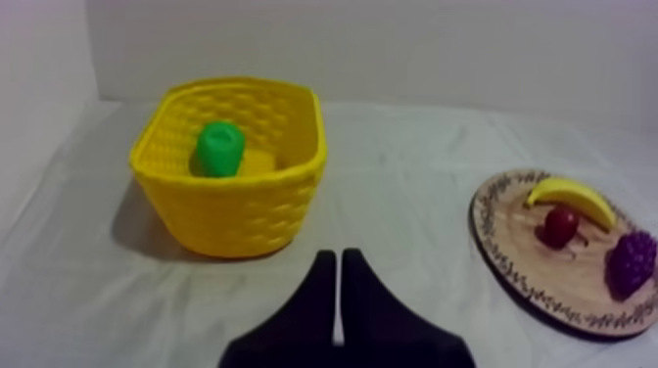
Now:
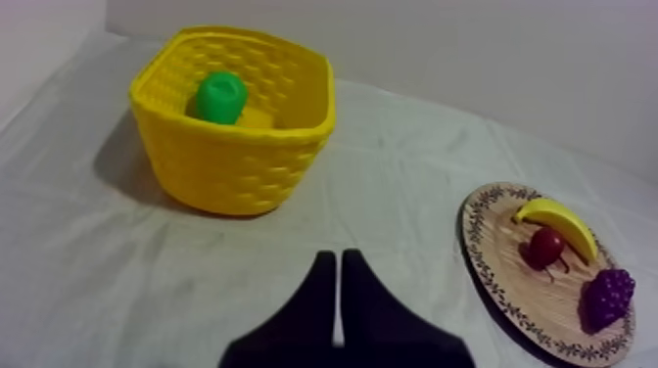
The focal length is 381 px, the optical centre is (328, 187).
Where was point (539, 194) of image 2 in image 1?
[548, 174]
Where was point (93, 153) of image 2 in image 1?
[109, 221]
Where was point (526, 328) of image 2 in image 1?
[553, 309]
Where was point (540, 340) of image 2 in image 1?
[569, 318]
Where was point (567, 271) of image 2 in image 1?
[586, 244]
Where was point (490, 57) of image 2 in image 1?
[473, 49]
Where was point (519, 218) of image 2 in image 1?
[531, 202]
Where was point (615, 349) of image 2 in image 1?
[649, 310]
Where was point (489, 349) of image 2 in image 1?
[519, 338]
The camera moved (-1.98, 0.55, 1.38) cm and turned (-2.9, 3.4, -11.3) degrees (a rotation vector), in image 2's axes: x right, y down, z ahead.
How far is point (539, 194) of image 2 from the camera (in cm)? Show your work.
In image 1: (548, 174)
Lens distortion: too large to triangulate
Depth by eye: about 56.9 cm
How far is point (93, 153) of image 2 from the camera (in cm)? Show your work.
In image 1: (109, 221)
Lens distortion: too large to triangulate
Depth by eye: about 36.8 cm
